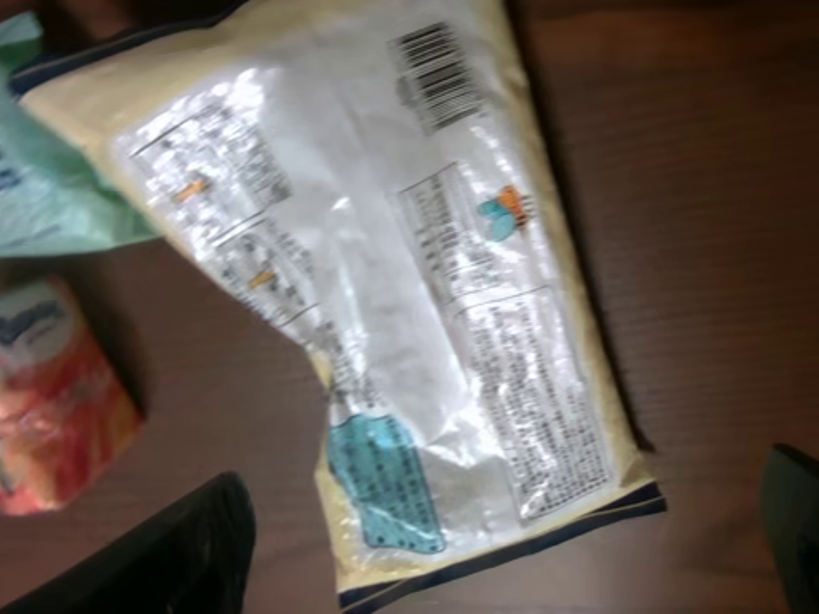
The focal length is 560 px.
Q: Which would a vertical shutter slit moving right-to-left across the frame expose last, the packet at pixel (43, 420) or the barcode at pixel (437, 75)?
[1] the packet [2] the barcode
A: 1
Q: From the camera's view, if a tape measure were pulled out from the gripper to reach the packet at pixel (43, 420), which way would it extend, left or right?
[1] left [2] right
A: 1
